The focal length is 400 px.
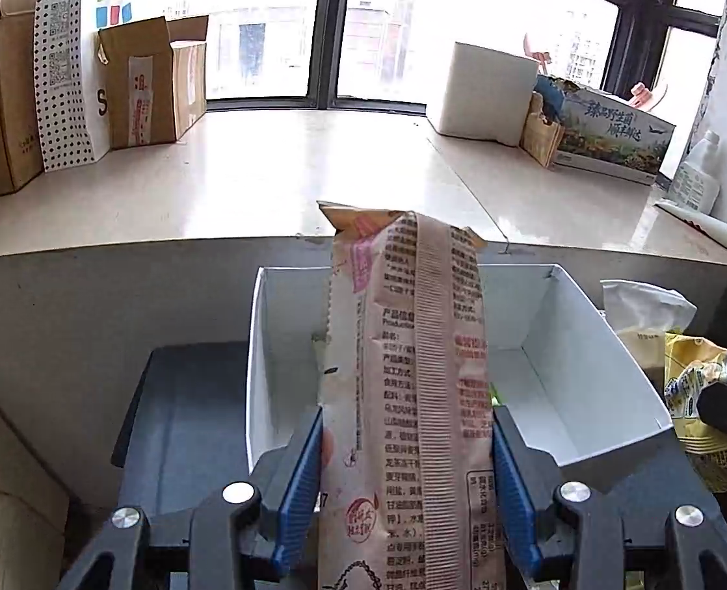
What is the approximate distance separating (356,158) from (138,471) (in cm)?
46.2

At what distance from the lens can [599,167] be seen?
653 millimetres

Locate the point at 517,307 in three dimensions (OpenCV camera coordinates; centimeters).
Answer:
(16.0, 1.3, 39.4)

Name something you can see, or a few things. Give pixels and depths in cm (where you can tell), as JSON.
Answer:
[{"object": "window sill", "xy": [220, 188]}, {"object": "long pink-beige snack bag", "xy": [409, 383], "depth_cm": 10.2}]

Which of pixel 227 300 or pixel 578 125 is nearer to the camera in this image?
pixel 227 300

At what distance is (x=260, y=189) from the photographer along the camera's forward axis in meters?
0.428

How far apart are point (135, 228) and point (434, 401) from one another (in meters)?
0.364

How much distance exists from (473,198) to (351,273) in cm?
37.5

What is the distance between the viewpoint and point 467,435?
98 millimetres

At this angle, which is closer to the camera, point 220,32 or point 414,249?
point 414,249

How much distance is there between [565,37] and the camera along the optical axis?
733 mm

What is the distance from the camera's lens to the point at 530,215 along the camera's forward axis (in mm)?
443

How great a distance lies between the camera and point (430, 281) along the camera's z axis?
11.9 centimetres

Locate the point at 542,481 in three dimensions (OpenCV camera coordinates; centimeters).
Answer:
(4.1, 4.4, 7.9)

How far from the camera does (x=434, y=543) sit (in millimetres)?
81

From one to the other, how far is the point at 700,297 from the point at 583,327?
13.93 inches

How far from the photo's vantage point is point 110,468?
55.4cm

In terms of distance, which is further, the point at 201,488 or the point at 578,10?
the point at 578,10
